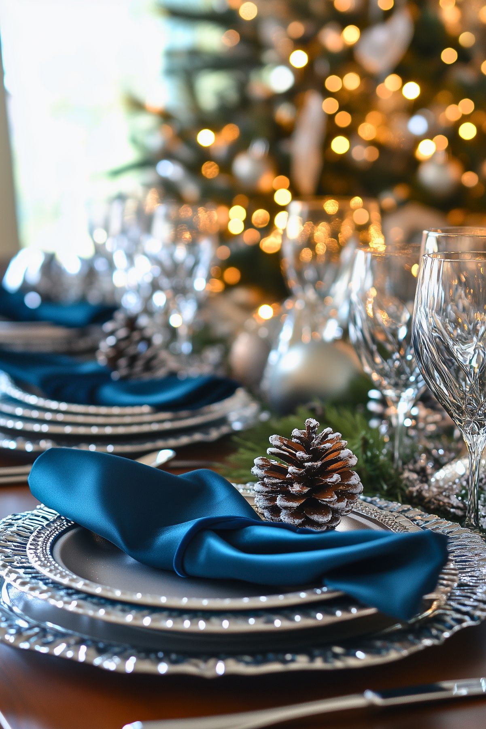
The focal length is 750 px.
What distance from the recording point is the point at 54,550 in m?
0.41

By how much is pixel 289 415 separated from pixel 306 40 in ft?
6.46

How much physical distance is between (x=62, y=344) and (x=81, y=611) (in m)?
0.84

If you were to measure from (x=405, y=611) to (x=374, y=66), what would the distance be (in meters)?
2.00

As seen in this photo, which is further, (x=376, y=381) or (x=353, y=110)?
(x=353, y=110)

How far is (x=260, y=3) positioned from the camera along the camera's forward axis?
2.46 metres

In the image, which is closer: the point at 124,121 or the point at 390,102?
the point at 390,102

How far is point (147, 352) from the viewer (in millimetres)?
866

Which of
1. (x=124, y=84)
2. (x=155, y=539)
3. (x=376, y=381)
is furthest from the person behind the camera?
(x=124, y=84)

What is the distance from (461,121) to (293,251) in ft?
5.34

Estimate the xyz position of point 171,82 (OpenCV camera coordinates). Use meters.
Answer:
(-0.29, -1.15, 3.06)

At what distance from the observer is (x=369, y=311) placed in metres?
0.58

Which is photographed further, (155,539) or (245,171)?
(245,171)

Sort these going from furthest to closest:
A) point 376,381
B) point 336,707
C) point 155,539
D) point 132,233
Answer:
point 132,233
point 376,381
point 155,539
point 336,707

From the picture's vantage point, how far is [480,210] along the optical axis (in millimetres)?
2336

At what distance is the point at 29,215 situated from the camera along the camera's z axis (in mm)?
3830

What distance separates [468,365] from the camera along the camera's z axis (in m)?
0.44

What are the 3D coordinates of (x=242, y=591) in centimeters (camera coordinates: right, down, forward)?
(0, 11, 37)

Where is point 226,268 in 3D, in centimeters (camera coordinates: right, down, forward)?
(-6, -34, 268)

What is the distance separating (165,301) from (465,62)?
5.25 ft

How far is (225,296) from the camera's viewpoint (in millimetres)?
2592

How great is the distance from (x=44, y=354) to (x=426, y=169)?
159 centimetres

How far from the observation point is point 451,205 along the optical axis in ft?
7.71
